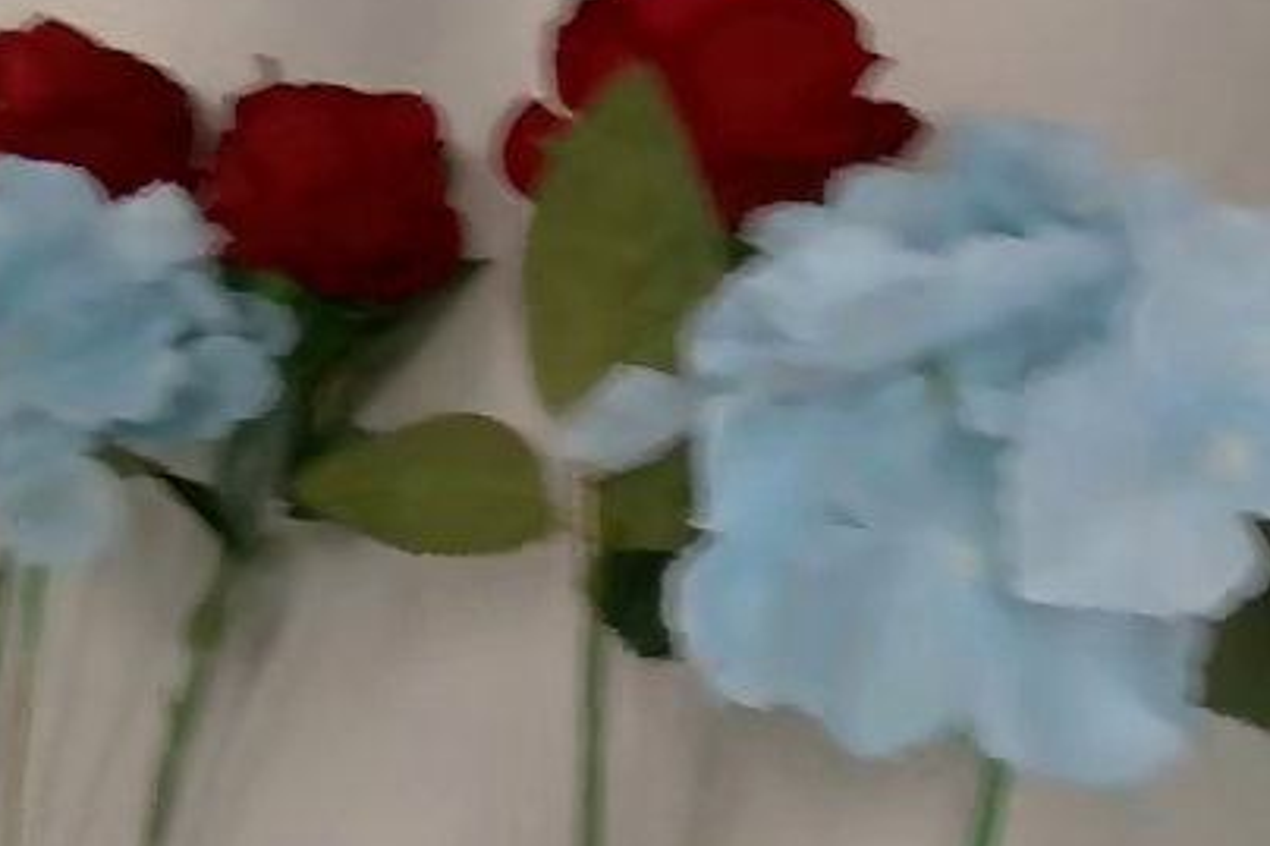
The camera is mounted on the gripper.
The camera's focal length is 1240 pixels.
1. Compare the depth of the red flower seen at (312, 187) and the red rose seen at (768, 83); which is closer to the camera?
the red rose
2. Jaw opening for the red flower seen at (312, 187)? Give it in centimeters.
7.4 cm
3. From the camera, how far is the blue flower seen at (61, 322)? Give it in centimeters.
32.1 cm
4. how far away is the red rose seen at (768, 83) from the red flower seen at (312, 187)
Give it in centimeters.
14.6 cm
